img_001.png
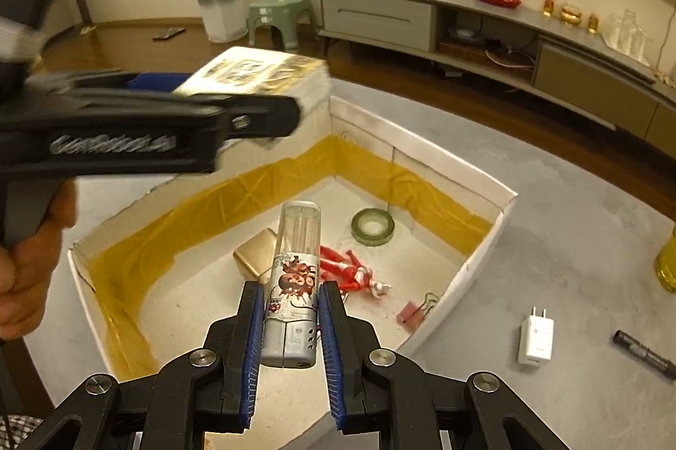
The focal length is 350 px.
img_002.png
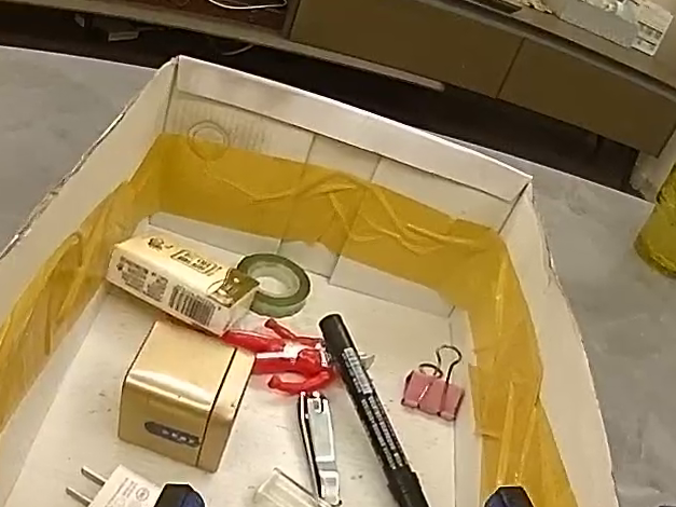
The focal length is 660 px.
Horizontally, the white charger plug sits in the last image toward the left.
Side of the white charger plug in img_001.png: right.
